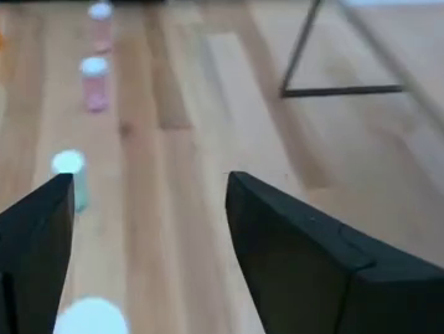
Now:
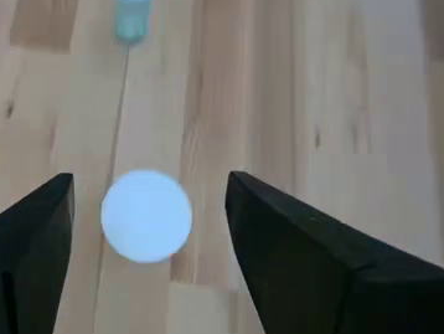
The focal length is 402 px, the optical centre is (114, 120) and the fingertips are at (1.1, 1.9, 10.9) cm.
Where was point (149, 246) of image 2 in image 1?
out of view
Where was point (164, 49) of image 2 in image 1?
[102, 212]
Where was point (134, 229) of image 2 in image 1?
out of view
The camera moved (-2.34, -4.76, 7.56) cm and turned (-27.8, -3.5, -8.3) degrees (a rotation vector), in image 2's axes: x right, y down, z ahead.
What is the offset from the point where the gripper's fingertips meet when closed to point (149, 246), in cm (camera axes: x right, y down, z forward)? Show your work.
In image 1: out of view, so can't triangulate
Estimated depth ≈ 19.3 cm
Right of the camera = (x − centre x) × depth ÷ focal length = (149 − 114) × 19.3 ÷ 402 = 1.7 cm
Down from the camera = (y − centre y) × depth ÷ focal length = (246 − 120) × 19.3 ÷ 402 = 6.0 cm
Offset = (right, down, depth) − fingertips = (1.7, 6.0, 19.3) − (1.1, 1.9, 10.9) = (0.6, 4.1, 8.4) cm
Between the fingers? no
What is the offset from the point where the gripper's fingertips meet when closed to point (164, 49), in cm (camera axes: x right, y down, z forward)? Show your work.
In image 1: (102, 212)
Lens distortion: small
Without the rotation = (102, 212) rotated by (27.8, 3.5, 8.3) degrees = (128, 13)
Disparity in x = 128 − 164 = -36 px
Pixels from centre = 128 − 114 = 14 px
Depth = (focal length × move right − pixels from centre × move ahead) ÷ disparity = (402 × (-2.34) − 14 × 7.56) ÷ (-36) = (-940.68 − 105.84) ÷ (-36) = -1046.52 ÷ (-36) = 29.1 cm
Right of the camera = (x − centre x) × depth ÷ focal length = (164 − 114) × 29.1 ÷ 402 = 3.6 cm
Down from the camera = (y − centre y) × depth ÷ focal length = (49 − 120) × 29.1 ÷ 402 = -5.1 cm
Offset = (right, down, depth) − fingertips = (3.6, -5.1, 29.1) − (1.1, 1.9, 10.9) = (2.5, -7.0, 18.2) cm
Between the fingers? no
